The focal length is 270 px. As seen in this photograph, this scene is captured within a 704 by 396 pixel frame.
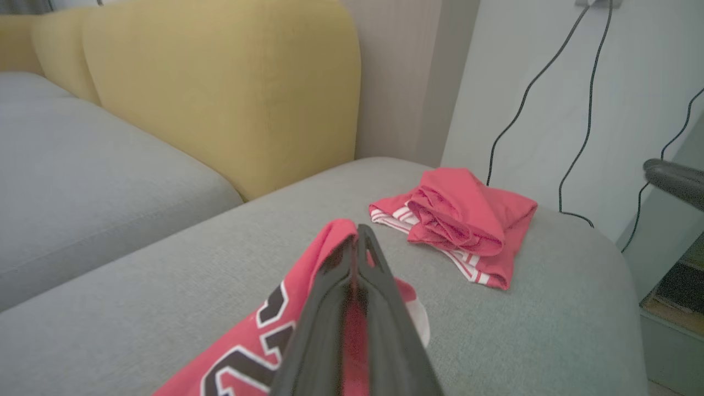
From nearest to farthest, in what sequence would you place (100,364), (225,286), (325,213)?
(100,364) < (225,286) < (325,213)

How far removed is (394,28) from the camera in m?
0.594

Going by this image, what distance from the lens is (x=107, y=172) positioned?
475 mm

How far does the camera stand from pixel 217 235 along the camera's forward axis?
330 millimetres

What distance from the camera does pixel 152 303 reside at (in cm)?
23.4

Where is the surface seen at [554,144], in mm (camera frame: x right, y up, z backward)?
(562, 181, -732)

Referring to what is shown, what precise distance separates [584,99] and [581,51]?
11.5 centimetres

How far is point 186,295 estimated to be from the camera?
244 millimetres

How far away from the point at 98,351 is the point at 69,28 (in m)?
1.553

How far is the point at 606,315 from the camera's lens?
269 mm

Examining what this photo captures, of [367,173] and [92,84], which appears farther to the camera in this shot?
[92,84]

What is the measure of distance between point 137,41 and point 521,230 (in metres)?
0.981

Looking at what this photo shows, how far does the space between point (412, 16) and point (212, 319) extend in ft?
2.158

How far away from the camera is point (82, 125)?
2.231 feet

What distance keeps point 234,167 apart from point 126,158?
0.689 feet

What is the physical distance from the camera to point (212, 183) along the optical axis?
53.4 centimetres

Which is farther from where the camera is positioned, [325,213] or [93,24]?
[93,24]

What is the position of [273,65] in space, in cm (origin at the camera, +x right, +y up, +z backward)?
(-13.8, 25.3, -46.5)

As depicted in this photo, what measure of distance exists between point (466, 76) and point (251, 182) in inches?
26.76

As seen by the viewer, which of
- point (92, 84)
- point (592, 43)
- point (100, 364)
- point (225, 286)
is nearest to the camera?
point (100, 364)

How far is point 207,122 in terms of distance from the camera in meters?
0.587

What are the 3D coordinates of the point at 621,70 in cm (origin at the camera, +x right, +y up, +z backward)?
(63.1, 32.7, -59.1)

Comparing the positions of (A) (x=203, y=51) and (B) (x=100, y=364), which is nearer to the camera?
(B) (x=100, y=364)
